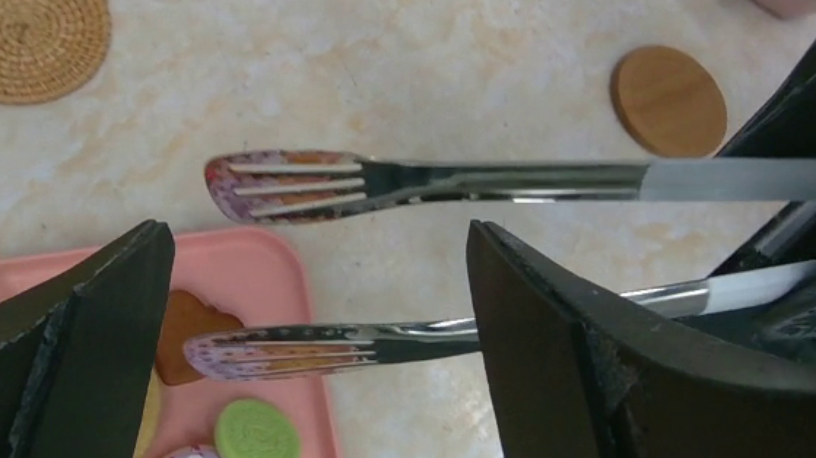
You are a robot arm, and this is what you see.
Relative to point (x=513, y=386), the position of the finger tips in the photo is higher.
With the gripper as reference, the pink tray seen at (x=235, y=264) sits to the left.
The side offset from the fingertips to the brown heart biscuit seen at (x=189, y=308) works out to 0.07 m to the left.
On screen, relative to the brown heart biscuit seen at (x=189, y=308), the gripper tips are higher.
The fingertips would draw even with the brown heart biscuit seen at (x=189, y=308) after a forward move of 0.07 m.
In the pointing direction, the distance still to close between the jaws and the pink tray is 0.10 m.
